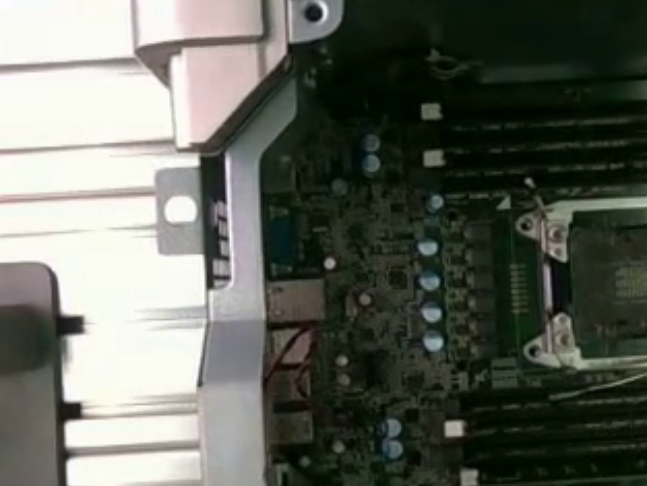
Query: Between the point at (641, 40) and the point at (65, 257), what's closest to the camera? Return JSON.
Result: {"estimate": "point at (641, 40)"}
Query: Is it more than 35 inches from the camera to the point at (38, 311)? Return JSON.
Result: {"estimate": false}
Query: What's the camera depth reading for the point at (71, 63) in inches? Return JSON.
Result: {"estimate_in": 15.5}
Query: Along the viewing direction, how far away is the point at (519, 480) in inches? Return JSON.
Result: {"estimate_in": 13.8}
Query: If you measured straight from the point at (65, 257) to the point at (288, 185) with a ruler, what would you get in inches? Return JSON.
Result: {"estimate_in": 4.4}
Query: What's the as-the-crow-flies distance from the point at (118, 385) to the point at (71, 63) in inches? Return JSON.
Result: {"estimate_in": 6.0}
